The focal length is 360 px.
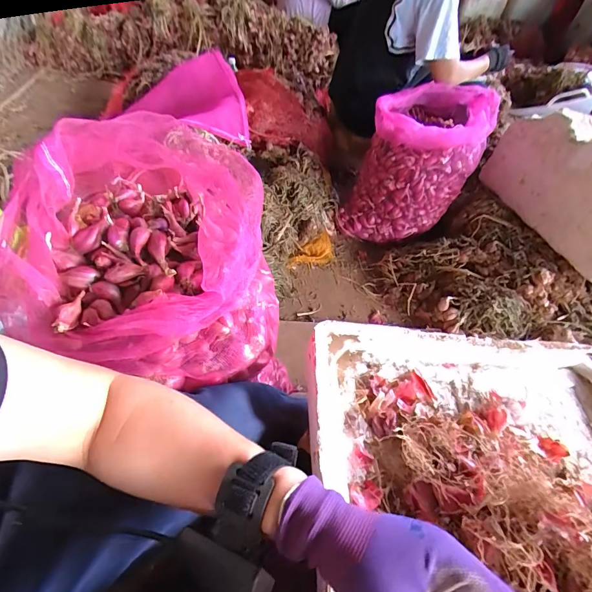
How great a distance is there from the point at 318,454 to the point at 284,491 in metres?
0.10

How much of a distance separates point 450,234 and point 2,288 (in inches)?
46.11

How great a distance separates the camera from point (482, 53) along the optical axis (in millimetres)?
1311

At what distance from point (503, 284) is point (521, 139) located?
48.0 centimetres

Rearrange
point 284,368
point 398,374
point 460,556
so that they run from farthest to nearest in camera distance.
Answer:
point 284,368 → point 398,374 → point 460,556

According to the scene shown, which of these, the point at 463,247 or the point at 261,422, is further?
the point at 463,247

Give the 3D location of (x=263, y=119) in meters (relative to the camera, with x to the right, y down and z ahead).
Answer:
(-0.119, -0.644, 1.318)

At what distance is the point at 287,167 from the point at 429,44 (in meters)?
0.59

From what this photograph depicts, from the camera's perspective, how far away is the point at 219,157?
110.1 cm

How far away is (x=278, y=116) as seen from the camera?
1.30m

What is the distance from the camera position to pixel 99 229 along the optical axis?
0.44 meters

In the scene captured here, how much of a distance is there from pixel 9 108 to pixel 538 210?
6.403ft

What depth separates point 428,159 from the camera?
3.479ft

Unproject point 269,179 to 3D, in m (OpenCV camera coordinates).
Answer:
(-0.084, -0.371, 1.154)

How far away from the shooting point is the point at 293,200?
3.795 ft

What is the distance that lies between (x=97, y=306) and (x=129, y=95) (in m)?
1.23

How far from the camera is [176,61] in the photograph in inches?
53.19

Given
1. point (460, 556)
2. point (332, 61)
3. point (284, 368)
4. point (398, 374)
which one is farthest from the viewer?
point (332, 61)

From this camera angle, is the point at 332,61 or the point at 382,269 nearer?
the point at 382,269

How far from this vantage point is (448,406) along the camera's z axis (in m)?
0.45

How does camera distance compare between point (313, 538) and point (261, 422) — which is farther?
point (261, 422)

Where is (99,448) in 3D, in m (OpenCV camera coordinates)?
(-0.154, 0.120, 0.282)

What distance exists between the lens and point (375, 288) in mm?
1119
